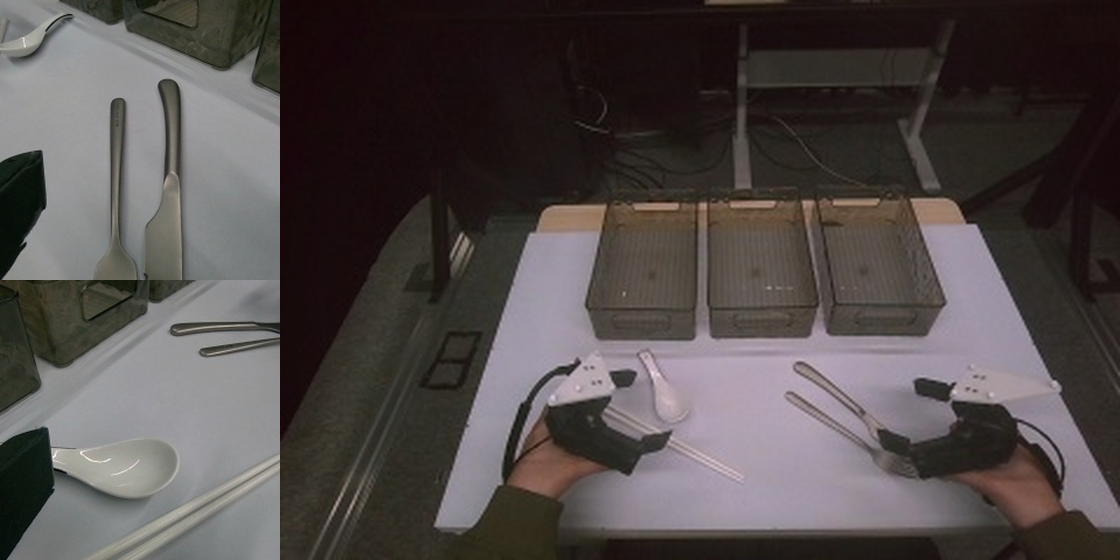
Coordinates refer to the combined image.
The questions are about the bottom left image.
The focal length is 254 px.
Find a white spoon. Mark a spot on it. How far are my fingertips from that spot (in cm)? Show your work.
Where the fingertips would meet: at (175, 434), depth ≈ 11.2 cm
White spoon: at (124, 467), depth ≈ 17.3 cm
Ahead = object depth - fingertip depth = 17.3 - 11.2 = 6.1 cm
Right of the fingertips ≈ -2.9 cm
Down from the fingertips ≈ 2.6 cm
Straight-line distance = √(ahead² + right² + down²) = √(6.1² + (-2.9)² + 2.6²) = 7.2 cm
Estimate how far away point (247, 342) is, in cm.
28.1
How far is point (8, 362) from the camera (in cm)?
17.8
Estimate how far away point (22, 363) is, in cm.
18.8
